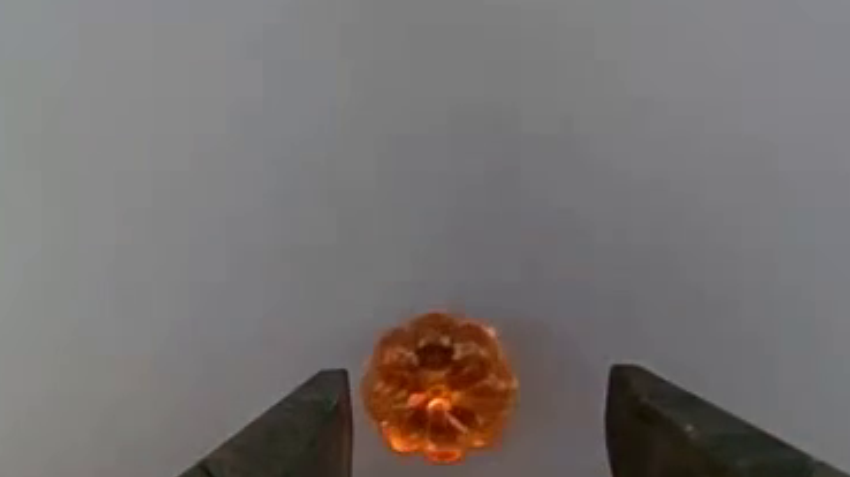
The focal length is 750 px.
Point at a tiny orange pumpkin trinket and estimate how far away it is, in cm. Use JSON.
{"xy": [438, 379], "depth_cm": 11.4}
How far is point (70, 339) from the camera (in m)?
0.12
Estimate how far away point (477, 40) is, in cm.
10.5
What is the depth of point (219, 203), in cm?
11.2
